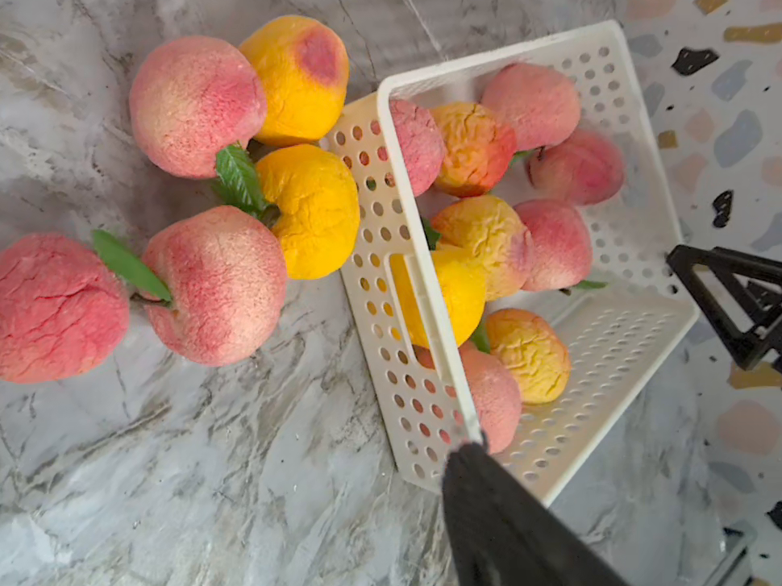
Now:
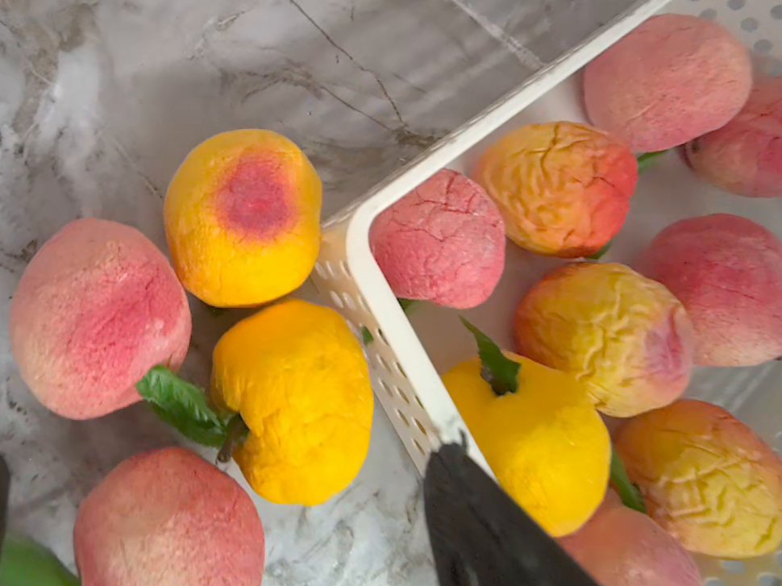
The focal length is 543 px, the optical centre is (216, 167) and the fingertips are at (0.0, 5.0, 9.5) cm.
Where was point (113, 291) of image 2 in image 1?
[235, 70]
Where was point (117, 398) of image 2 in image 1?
[219, 147]
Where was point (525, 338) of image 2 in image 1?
[434, 237]
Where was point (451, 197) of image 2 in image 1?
[417, 115]
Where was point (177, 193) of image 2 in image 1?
[261, 41]
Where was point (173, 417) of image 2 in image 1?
[231, 192]
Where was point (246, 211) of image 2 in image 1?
[313, 61]
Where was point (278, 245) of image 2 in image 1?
[328, 91]
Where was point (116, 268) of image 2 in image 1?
[237, 58]
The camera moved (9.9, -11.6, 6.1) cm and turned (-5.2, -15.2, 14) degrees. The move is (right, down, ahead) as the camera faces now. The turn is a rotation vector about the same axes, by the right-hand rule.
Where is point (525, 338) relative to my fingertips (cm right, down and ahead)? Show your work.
Match in image 1: (434, 237)
Lens distortion: small
With the camera's turn undone = (434, 237) rotated by (5.2, 15.2, -14) degrees = (630, 112)
Disparity in y = 112 − 338 = -226 px
Pixels from centre = 112 − 167 = -55 px
Depth = (focal length × move down − pixels from centre × move ahead) / disparity = (543 × (-11.6) − (-55) × 6.1) / (-226) = (-6298.8 − (-335.5)) / (-226) = -5963.3 / (-226) = 26.4 cm
Right of the camera ≈ 15.0 cm
Down from the camera ≈ 7.8 cm
Offset = (right, down, depth) − fingertips = (15.0, 7.8, 26.4) − (0.0, 5.0, 9.5) = (15.0, 2.8, 16.9) cm
Between the fingers? no
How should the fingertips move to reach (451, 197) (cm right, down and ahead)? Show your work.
Match in image 1: (417, 115)
Lens distortion: small
With the camera's turn undone = (417, 115) rotated by (5.2, 15.2, -14) degrees = (578, -22)
Disparity in y = -22 − 197 = -219 px
Pixels from centre = -22 − 167 = -189 px
Depth = (focal length × move down − pixels from centre × move ahead) / disparity = (543 × (-11.6) − (-189) × 6.1) / (-219) = (-6298.8 − (-1152.9)) / (-219) = -5145.9 / (-219) = 23.5 cm
Right of the camera = (x − centre x) × depth / focal length = (451 − 216) × 23.5 / 543 = 10.2 cm
Down from the camera = (y − centre y) × depth / focal length = (197 − 167) × 23.5 / 543 = 1.3 cm
Offset = (right, down, depth) − fingertips = (10.2, 1.3, 23.5) − (0.0, 5.0, 9.5) = (10.2, -3.7, 14.0) cm
Between the fingers? no
